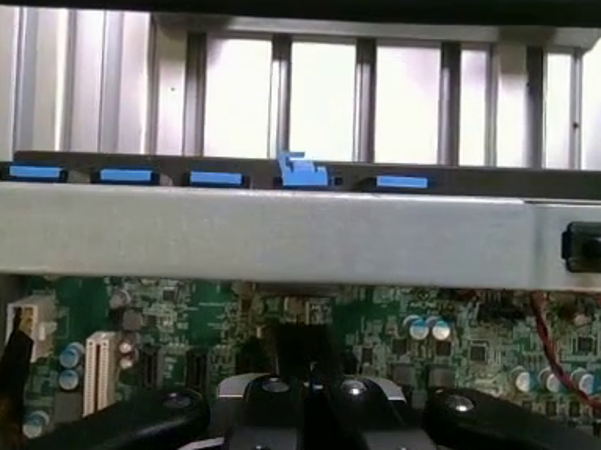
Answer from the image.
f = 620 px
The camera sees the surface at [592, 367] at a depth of 27.7 centimeters.
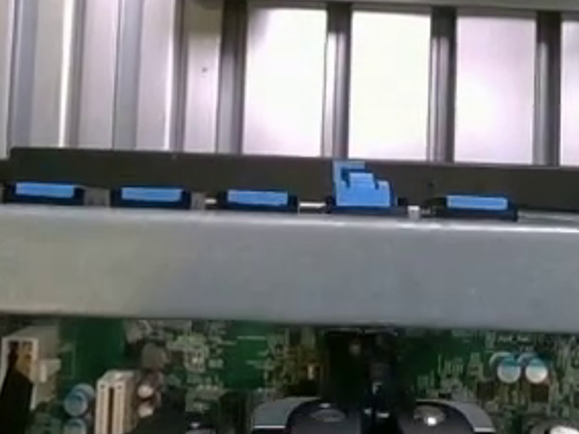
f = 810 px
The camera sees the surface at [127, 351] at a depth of 28.1 centimeters.
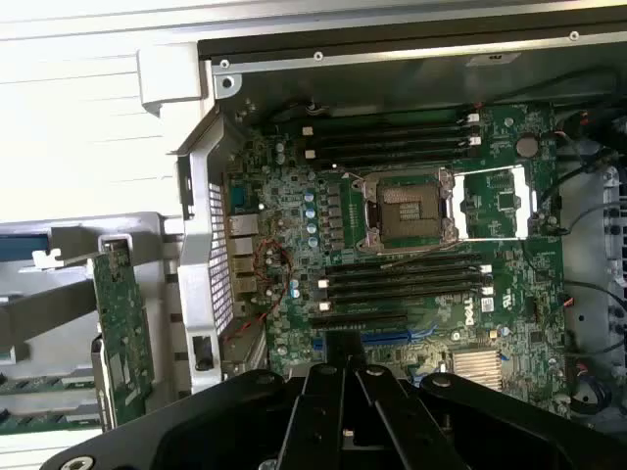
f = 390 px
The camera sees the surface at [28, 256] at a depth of 31.4 centimeters.
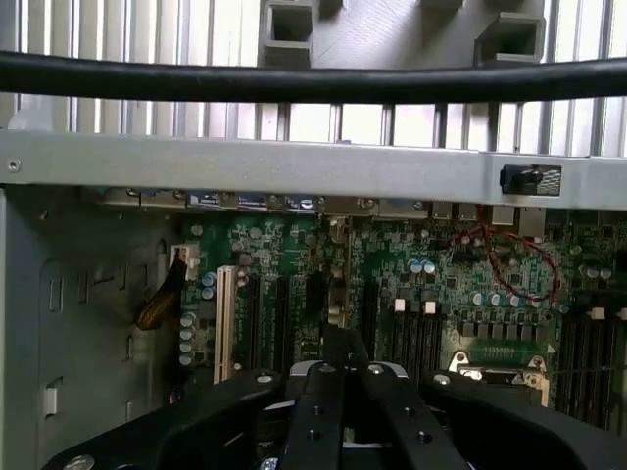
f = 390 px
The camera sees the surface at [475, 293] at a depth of 27.1 centimeters.
